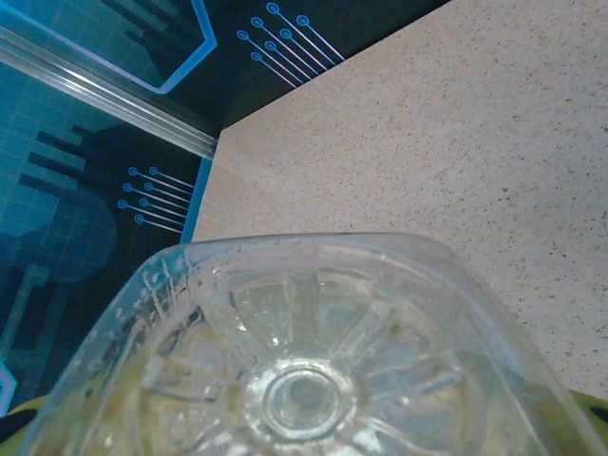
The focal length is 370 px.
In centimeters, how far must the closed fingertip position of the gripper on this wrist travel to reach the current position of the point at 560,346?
23.7

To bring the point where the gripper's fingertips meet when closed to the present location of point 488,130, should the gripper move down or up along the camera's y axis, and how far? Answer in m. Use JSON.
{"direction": "up", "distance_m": 0.128}

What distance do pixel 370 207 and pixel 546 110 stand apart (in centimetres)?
18.5

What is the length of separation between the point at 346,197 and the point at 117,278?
52.0 cm

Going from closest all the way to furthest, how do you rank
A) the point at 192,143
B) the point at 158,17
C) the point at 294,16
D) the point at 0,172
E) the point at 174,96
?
the point at 294,16 < the point at 158,17 < the point at 0,172 < the point at 174,96 < the point at 192,143

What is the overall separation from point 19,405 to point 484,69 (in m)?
0.824

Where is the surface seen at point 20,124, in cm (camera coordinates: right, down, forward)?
(-50.4, -18.9, 65.0)

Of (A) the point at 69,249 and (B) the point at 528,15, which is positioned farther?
(A) the point at 69,249

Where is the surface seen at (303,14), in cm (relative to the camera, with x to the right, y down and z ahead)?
(-0.2, -29.1, 49.5)

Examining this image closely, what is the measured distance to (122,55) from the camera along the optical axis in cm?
64.2

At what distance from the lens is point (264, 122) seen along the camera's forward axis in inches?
26.82

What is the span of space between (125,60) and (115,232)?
1.054 feet

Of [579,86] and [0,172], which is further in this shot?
[0,172]

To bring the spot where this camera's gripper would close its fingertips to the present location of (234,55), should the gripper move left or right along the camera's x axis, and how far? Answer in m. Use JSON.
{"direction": "left", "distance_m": 0.116}

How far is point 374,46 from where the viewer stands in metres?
0.508

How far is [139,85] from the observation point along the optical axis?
2.352 feet

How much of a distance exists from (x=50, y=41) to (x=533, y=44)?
28.91 inches

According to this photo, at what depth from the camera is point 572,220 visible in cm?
26.9

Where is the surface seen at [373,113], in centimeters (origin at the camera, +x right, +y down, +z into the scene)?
(8.6, -14.8, 46.6)

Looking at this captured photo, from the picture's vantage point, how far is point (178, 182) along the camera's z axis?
83.5 cm

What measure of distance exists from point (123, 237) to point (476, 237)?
2.188 feet

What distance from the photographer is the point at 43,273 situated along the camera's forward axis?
2.131 feet

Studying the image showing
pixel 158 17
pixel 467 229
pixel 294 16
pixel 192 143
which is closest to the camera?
pixel 467 229

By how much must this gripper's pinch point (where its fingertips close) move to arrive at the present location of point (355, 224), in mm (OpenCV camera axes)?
(57, -43, 336)

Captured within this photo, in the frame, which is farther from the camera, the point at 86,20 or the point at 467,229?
the point at 86,20

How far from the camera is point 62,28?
605mm

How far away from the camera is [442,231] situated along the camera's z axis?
1.130 feet
